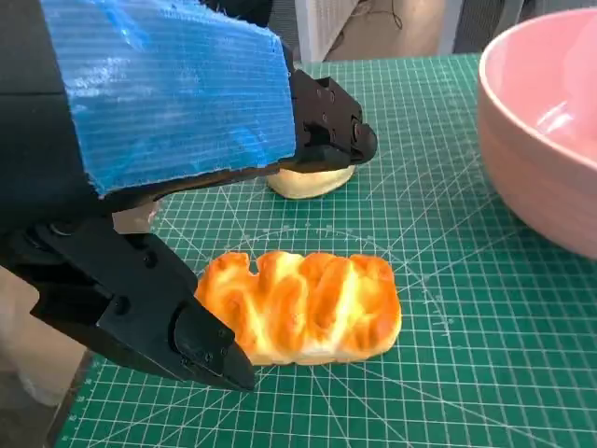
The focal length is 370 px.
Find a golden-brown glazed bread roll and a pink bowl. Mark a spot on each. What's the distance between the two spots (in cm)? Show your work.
Golden-brown glazed bread roll: at (315, 308), depth ~ 18.5 cm
Pink bowl: at (537, 69), depth ~ 27.5 cm
Difference across the image ~ 23.6 cm
Depth difference = 27.5 - 18.5 = 9.0 cm
Straight-line distance = sqrt(difference across the image**2 + depth difference**2) = sqrt(23.6**2 + 9.0**2) = 25.3 cm
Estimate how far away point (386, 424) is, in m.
0.186
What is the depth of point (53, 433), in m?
0.202
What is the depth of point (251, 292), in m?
0.197
